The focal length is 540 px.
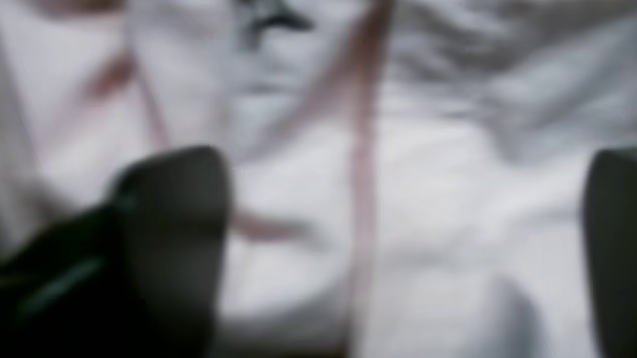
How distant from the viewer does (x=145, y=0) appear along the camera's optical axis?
0.171m

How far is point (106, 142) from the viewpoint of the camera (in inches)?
6.54

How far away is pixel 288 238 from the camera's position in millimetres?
146

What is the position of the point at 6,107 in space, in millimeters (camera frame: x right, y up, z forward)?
(-84, 19, 167)

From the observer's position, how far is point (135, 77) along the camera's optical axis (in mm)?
172

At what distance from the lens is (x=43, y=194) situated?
0.523 ft

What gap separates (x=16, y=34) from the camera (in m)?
0.171

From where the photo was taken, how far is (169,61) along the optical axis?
0.546ft

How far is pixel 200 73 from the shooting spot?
0.165 meters

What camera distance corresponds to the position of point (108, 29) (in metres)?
0.177

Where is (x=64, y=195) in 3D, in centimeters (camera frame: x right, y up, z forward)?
(-6.6, -0.5, 15.8)
